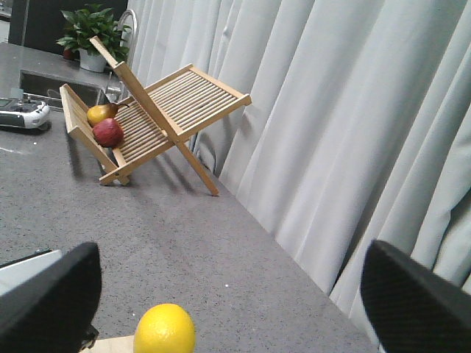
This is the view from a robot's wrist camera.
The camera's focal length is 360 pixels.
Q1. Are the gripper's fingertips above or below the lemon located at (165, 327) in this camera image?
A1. Above

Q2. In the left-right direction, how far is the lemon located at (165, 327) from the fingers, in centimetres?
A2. Left: 7.1 centimetres

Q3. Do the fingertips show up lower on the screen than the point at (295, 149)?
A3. Yes

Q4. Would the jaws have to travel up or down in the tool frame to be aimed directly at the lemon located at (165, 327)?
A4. Down

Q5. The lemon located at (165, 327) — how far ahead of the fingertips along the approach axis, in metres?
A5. 0.189 metres

